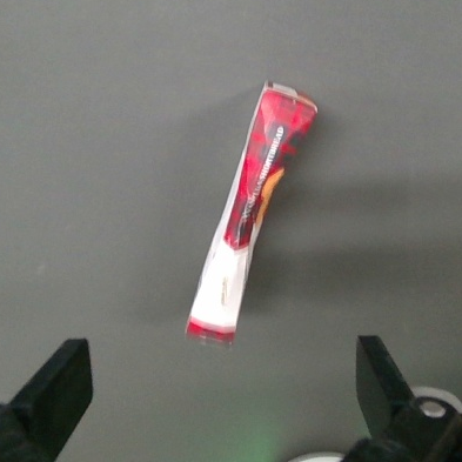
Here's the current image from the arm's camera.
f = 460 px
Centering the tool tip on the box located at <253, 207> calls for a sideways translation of 1.3cm right.
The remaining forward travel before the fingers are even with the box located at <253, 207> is 20.3cm.
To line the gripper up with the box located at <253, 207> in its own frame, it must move 0.9cm up.
